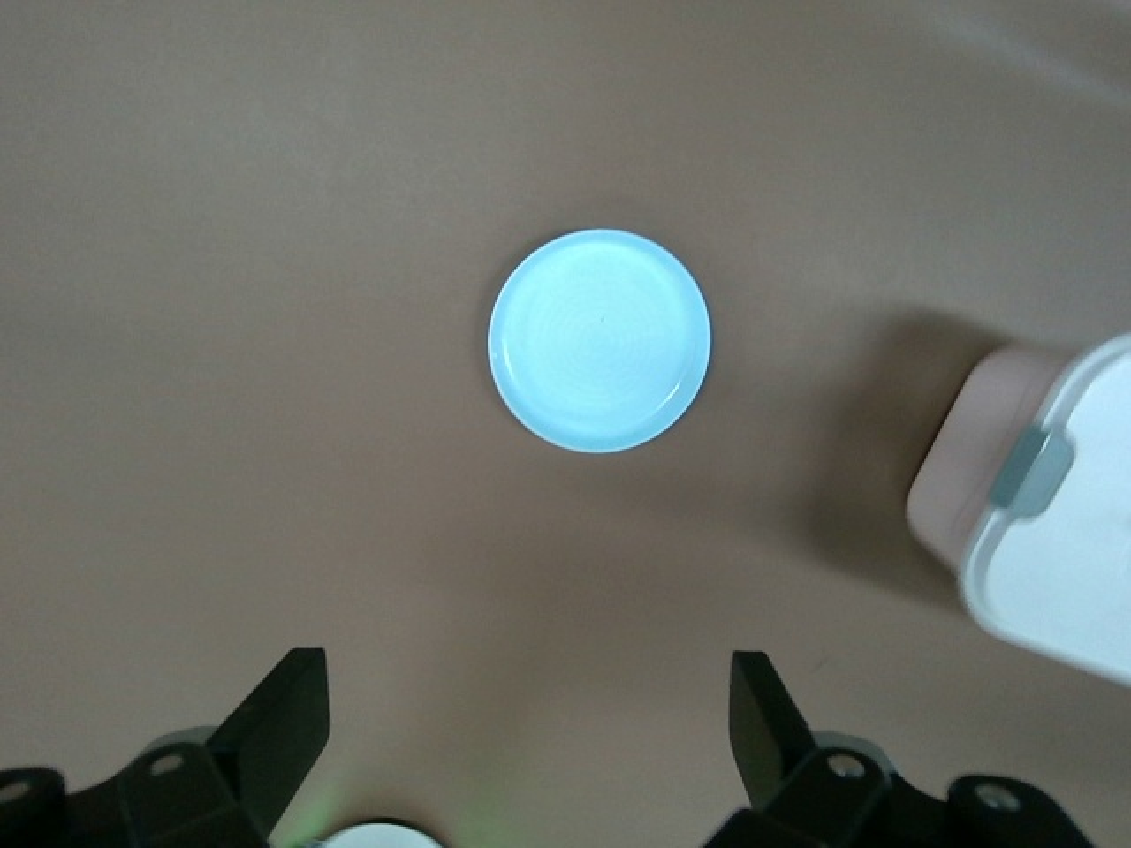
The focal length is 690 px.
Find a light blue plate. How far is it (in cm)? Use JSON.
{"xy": [598, 336], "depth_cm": 58.5}
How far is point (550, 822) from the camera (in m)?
0.72
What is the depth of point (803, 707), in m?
0.70
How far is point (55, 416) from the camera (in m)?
0.58
